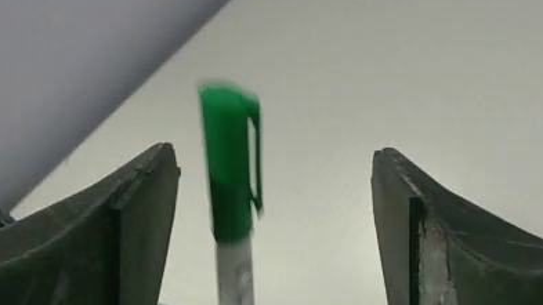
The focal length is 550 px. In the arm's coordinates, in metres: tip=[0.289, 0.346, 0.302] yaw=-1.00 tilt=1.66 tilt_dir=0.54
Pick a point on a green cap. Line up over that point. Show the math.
Green cap: pixel (228, 108)
Going straight down, the gripper lands at: (285, 152)
Gap right in the image: about -0.002 m
Gap up in the image: about -0.007 m (as if seen from straight overhead; perspective puts the point's pixel above the landing spot)
Image right, in the arm's axes = (cos(yaw), sin(yaw)) = (cos(-1.00), sin(-1.00)) = (0.540, -0.841)
Image up, in the arm's axes = (-sin(yaw), cos(yaw)) = (0.841, 0.540)
Move = gap right * image right + gap up * image up = -0.002 * (0.540, -0.841) + (-0.007) * (0.841, 0.540) = (-0.007, -0.002) m
Goal = tip + move = (0.289, 0.346) + (-0.007, -0.002) = (0.282, 0.344) m
Distance to move = sqrt((-0.007)^2 + (-0.002)^2) = 0.007 m
Already lined up (within 0.02 m)? 0.007 < 0.02, so yes
